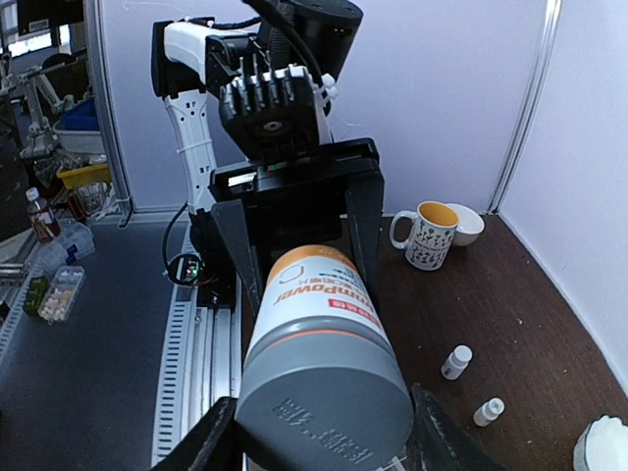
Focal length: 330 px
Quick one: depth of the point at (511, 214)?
The distance between the lens and the point at (511, 214) is 33.4 inches.
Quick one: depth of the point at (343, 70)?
The distance between the lens and the point at (343, 70) is 24.9 inches.
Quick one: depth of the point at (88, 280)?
The distance between the lens and the point at (88, 280) is 21.8 inches.
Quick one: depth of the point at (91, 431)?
The distance between the lens and the point at (91, 431) is 13.3 inches.
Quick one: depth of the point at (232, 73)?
The distance between the lens and the point at (232, 73) is 9.3 inches.
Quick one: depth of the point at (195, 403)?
The distance between the lens and the point at (195, 403) is 16.0 inches.
